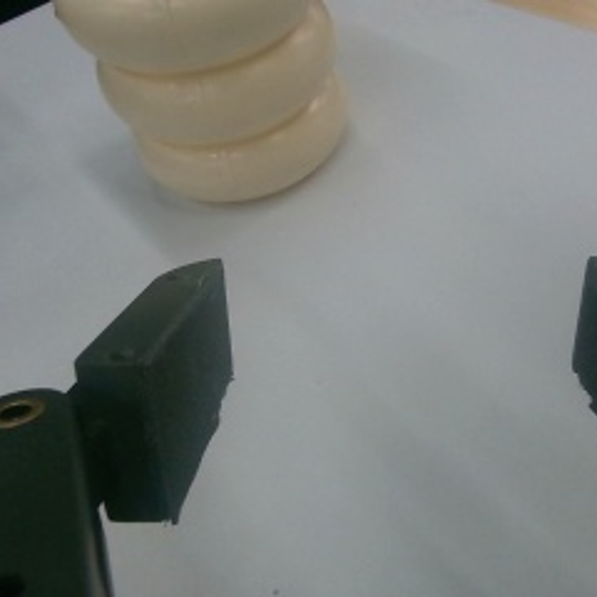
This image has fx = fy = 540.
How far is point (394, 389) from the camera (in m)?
0.19
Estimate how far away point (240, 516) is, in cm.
16.8
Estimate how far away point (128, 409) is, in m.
0.07
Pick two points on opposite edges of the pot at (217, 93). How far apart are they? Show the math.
True size ≈ 10.1 cm
Edges: (108, 101), (344, 101)
Apparent size = 344 − 108 = 236 px
